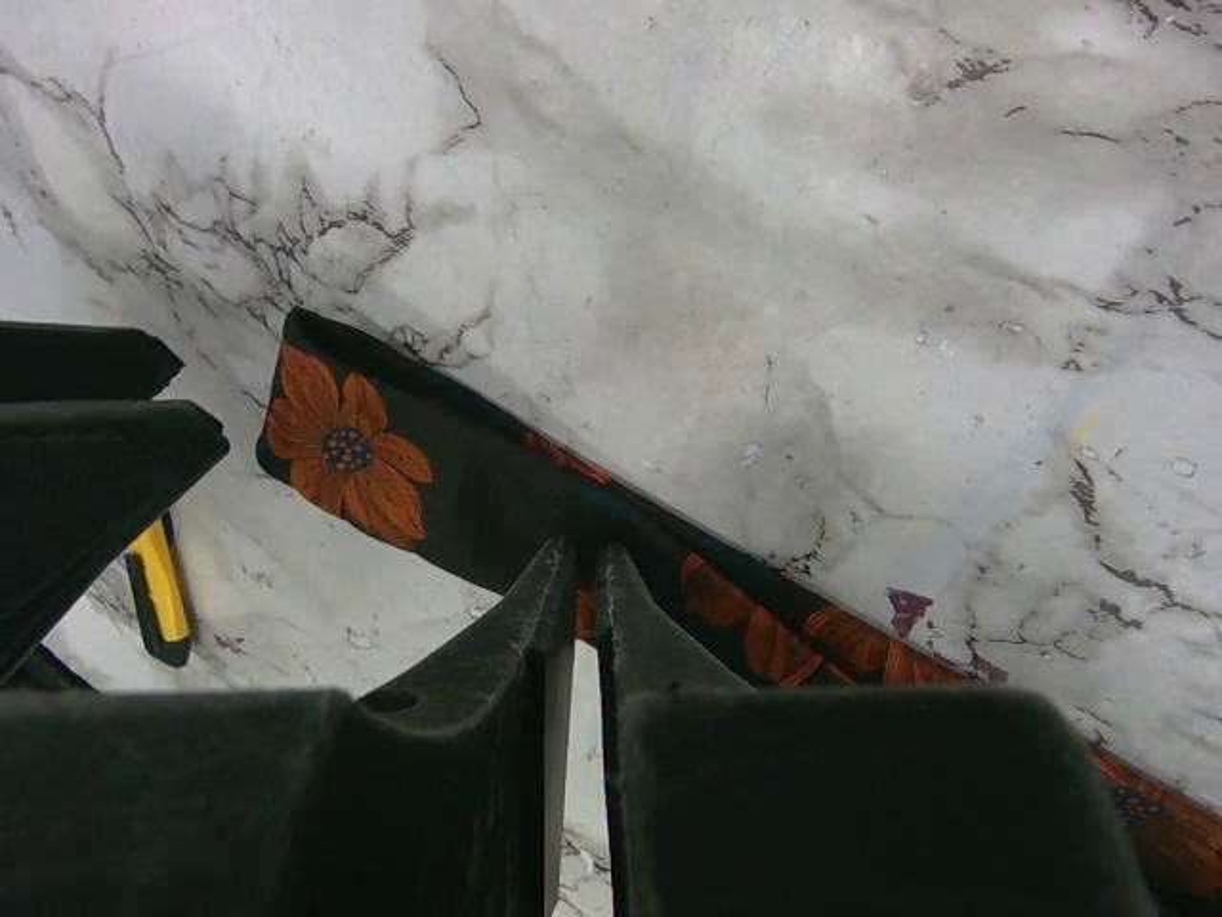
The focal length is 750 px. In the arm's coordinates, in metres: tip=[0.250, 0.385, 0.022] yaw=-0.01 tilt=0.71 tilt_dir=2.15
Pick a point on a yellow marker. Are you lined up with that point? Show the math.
Yellow marker: pixel (149, 562)
Going straight down, the gripper lands at: (594, 556)
Error right in the picture ≈ -0.147 m
Error up in the picture ≈ -0.026 m
Picture right, in the arm's axes = (cos(yaw), sin(yaw)) = (cos(-0.01), sin(-0.01)) = (1.000, -0.010)
Picture up, in the arm's axes = (-sin(yaw), cos(yaw)) = (0.010, 1.000)
Move = error right × picture right + error up × picture up = -0.147 × (1.000, -0.010) + (-0.026) × (0.010, 1.000) = (-0.147, -0.025) m
Target = tip + move = (0.250, 0.385) + (-0.147, -0.025) = (0.103, 0.360) m
Length of the move = √((-0.147)² + (-0.025)²) = 0.149 m
Lined up (within 0.02 m)? 0.149 ≥ 0.02, so no
